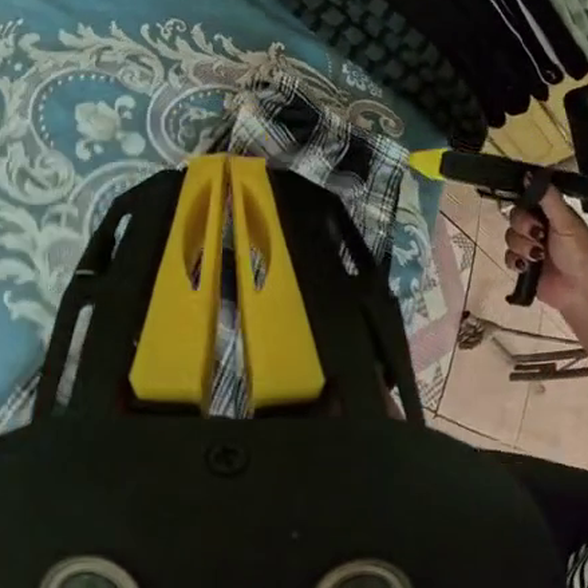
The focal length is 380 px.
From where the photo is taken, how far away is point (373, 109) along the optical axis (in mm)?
345

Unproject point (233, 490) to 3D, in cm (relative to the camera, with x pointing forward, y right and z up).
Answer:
(5.4, -0.8, -3.0)

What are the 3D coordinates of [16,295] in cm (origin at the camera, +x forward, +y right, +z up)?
(19.0, -16.3, -1.2)

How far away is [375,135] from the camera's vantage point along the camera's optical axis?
0.313 metres

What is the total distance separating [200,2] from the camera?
0.850ft

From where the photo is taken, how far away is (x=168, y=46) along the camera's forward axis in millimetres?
242

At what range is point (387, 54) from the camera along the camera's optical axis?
1.070 ft

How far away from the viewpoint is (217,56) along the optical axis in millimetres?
264

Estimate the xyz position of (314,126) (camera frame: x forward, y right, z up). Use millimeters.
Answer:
(283, 19, 132)

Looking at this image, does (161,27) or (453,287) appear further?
(453,287)

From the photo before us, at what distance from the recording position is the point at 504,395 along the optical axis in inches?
50.94

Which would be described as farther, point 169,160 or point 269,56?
point 269,56

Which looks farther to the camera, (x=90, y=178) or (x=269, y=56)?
(x=269, y=56)

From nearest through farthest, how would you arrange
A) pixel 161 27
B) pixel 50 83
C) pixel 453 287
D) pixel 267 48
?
pixel 50 83
pixel 161 27
pixel 267 48
pixel 453 287

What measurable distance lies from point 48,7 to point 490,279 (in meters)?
1.420

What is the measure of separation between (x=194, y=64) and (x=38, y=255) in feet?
0.625

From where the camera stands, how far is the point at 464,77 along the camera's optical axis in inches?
13.18

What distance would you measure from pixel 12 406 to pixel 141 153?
0.188 meters

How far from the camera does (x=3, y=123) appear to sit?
0.179 meters

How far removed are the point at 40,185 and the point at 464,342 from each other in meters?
1.189

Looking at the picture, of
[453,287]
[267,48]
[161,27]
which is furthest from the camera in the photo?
[453,287]

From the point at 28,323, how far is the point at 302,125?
0.800 ft

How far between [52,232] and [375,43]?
1.105 feet
